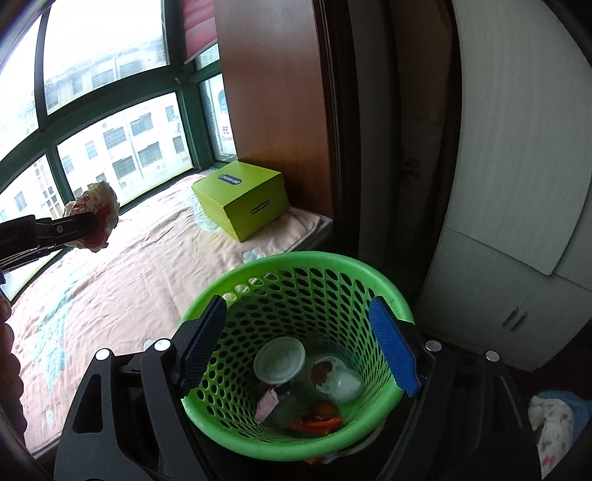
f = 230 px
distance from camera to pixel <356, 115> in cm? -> 37 cm
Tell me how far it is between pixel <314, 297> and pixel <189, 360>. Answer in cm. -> 30 cm
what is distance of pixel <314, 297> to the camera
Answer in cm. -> 35 cm
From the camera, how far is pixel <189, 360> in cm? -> 6 cm
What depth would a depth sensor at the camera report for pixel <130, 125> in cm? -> 64 cm
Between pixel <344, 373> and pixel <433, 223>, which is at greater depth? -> pixel <433, 223>
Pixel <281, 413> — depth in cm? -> 31 cm
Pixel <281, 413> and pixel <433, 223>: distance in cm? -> 68 cm
